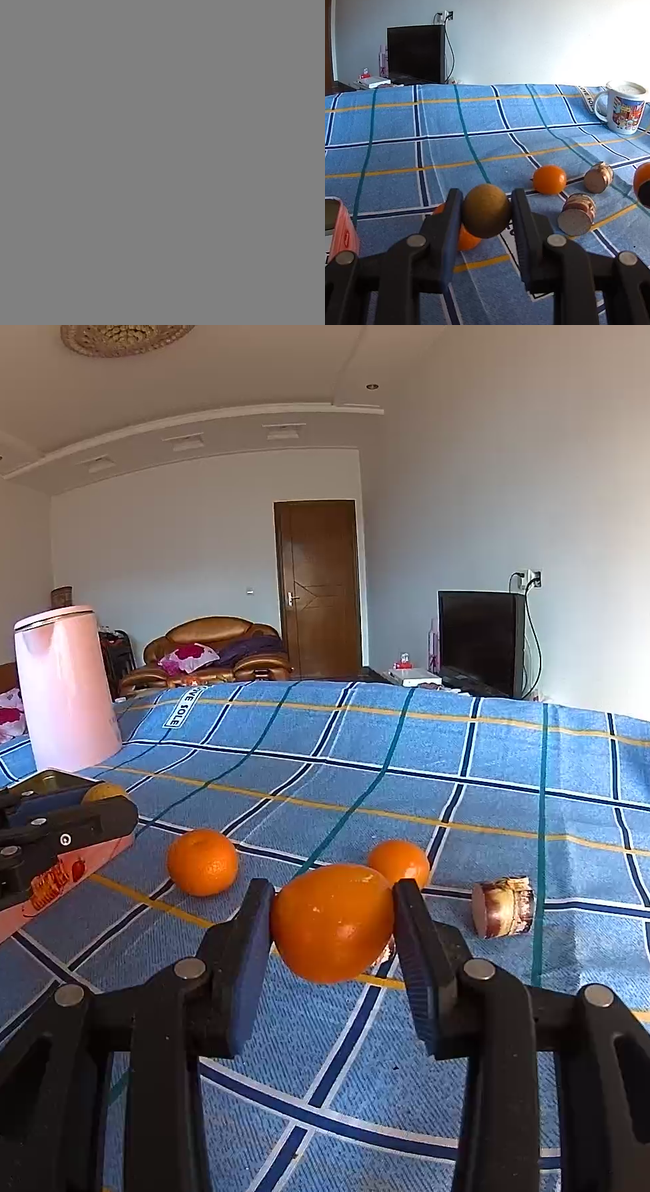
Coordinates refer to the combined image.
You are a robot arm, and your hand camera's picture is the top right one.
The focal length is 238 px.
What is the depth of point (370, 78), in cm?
212.1
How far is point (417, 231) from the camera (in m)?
0.204
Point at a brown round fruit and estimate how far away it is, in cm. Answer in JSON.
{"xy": [487, 216], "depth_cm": 10.7}
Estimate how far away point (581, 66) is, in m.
1.170
